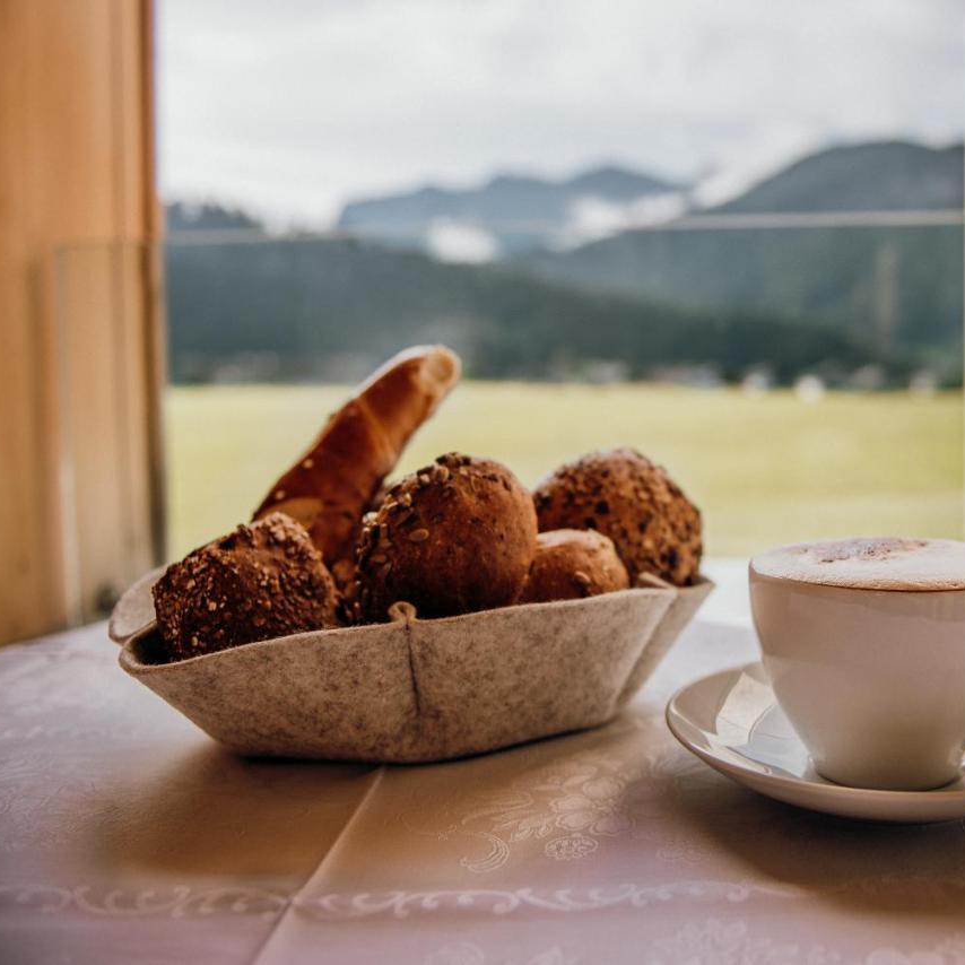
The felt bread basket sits 52 centimetres from the camera.
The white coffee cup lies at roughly 48 centimetres from the camera.
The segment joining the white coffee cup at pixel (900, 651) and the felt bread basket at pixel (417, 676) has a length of 17 centimetres.
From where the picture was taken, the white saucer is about 52 centimetres away.
